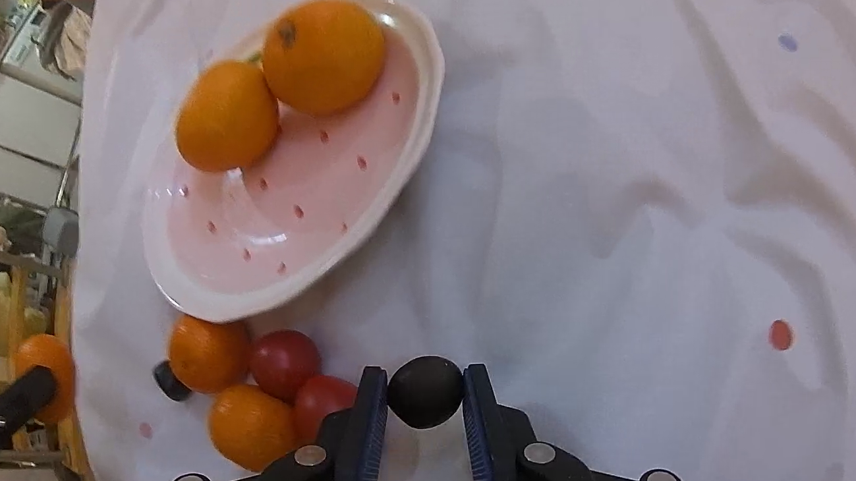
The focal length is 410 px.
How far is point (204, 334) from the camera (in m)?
0.164
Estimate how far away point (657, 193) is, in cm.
12.5
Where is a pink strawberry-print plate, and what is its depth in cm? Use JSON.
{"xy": [237, 243], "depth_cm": 20.3}
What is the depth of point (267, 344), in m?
0.159
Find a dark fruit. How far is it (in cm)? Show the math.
Position in the image: (424, 395)
Endpoints: (399, 418), (454, 363)
Span in pixels = sqrt((454 - 399)^2 + (418 - 363)^2) = 78 px
Actual span: about 2.4 cm
Depth = focal length * actual span / span in pixels = 410 * 2.4 / 78 = 12.6 cm
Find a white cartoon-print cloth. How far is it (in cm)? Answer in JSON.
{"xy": [680, 207], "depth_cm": 12.1}
